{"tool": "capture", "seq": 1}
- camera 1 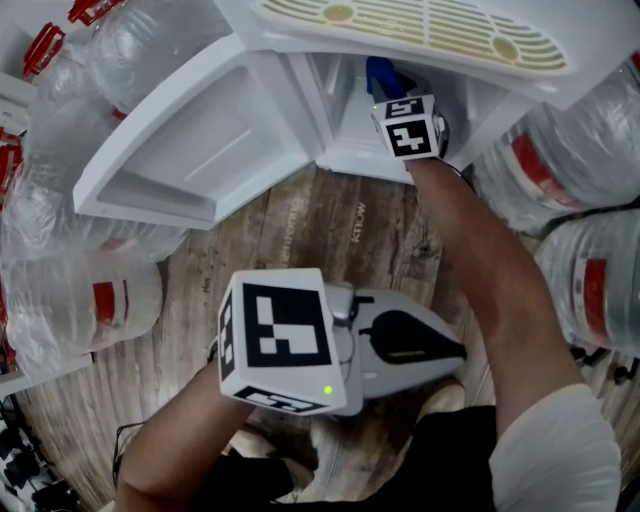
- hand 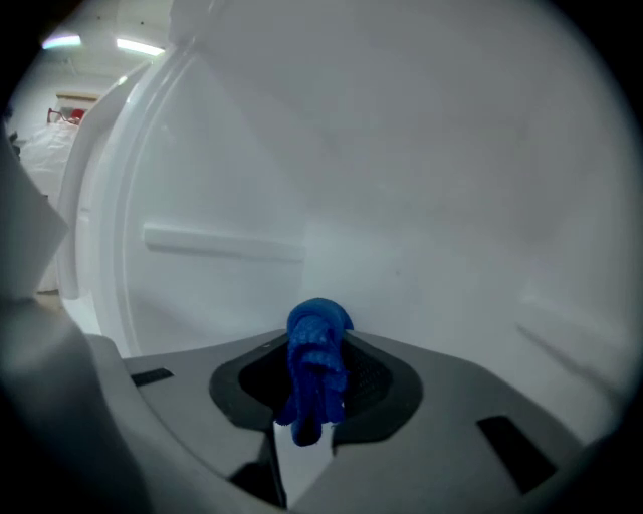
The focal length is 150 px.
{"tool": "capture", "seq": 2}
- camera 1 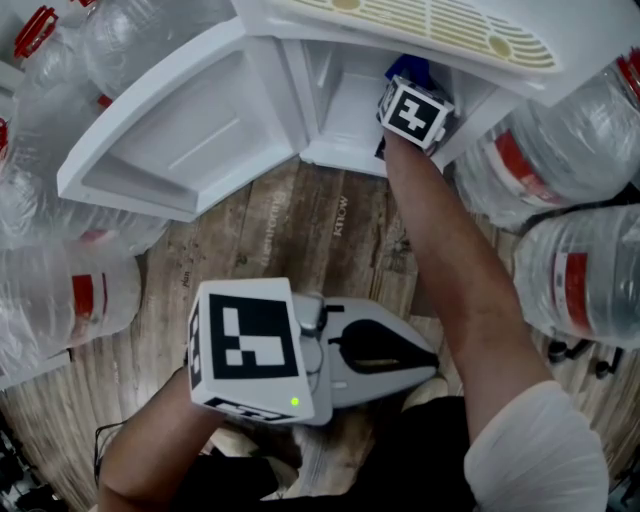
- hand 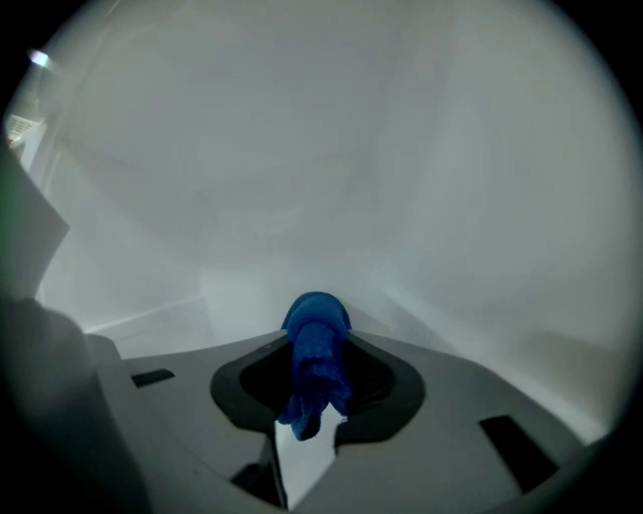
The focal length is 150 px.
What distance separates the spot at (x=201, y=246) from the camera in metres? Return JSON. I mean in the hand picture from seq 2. {"result_m": 0.143}
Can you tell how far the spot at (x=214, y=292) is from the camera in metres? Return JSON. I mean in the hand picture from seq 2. {"result_m": 0.139}
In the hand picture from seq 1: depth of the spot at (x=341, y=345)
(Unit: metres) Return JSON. {"result_m": 0.090}
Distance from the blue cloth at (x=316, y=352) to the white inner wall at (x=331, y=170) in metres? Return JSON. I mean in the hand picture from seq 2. {"result_m": 0.141}
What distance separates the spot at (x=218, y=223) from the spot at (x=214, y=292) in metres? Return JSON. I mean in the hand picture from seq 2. {"result_m": 0.073}
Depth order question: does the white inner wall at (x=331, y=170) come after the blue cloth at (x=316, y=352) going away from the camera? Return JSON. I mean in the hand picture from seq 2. {"result": true}
